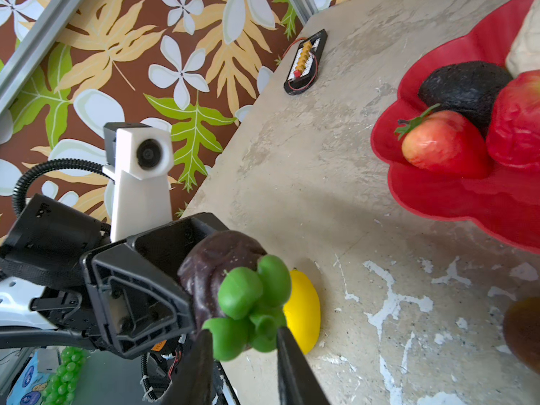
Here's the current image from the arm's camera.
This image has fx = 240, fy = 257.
- the spot at (427, 293) depth value: 24.9 centimeters
- the spot at (131, 101) to the spot at (311, 221) depth separation: 15.4 centimeters
- the spot at (133, 197) z distance from camera: 17.8 centimeters
- the spot at (242, 80) camera distance: 67.1 centimeters
